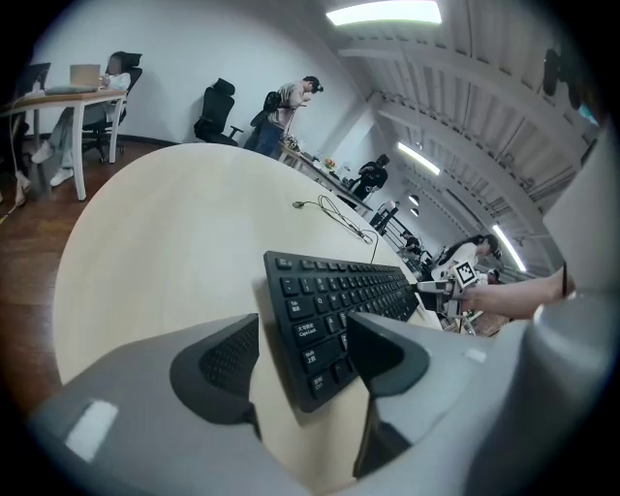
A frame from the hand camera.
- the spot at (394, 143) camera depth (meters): 3.288
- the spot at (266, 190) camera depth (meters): 0.283
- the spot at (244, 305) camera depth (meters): 0.103
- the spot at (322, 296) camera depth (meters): 0.121
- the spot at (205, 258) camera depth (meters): 0.108
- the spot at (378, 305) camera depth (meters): 0.150
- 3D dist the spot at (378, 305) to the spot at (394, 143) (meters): 4.973
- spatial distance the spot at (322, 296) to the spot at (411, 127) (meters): 3.391
